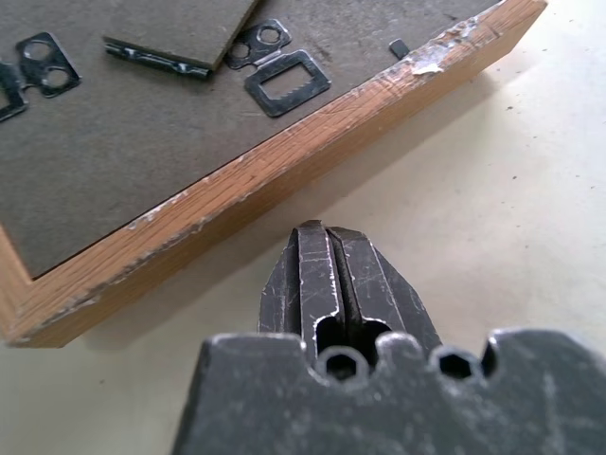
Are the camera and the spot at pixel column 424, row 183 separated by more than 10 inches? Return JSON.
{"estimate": false}
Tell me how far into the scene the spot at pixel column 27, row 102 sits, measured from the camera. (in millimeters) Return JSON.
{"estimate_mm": 93}
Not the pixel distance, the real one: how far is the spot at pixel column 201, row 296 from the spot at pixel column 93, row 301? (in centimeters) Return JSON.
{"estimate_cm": 3.3}
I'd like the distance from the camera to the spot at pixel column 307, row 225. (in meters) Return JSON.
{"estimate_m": 0.093}
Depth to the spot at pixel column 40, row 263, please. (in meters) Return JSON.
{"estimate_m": 0.078}
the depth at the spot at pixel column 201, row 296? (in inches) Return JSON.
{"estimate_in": 4.2}
